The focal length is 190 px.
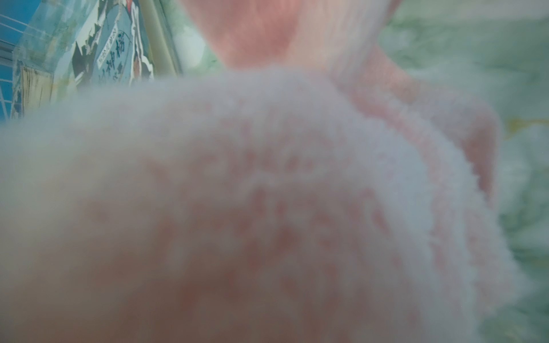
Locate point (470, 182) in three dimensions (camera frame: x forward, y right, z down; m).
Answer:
(0.076, 0.074, 0.005)

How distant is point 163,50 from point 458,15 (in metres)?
0.19

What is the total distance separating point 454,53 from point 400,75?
0.082 ft

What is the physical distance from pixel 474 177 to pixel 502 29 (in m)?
0.06

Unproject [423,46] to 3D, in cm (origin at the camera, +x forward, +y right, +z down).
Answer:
(8.6, 6.3, -5.1)

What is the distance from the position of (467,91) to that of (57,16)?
481 mm

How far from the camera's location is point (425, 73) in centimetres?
8.5

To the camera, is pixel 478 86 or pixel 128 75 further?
pixel 128 75

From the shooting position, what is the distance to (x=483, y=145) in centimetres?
7.4

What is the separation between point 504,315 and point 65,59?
46.5 centimetres

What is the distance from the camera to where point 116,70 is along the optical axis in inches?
7.37

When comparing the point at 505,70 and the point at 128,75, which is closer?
the point at 505,70

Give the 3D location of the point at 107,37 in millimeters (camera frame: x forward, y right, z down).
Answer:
(200, -183, -128)

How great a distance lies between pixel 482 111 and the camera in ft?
0.24

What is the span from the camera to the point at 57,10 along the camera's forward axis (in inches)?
11.06

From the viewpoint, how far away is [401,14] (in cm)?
8.9

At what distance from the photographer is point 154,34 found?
16.3 centimetres

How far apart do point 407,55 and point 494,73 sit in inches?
1.26

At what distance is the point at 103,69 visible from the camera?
0.20 m

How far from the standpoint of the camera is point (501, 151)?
7.3 centimetres

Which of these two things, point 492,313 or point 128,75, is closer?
point 492,313
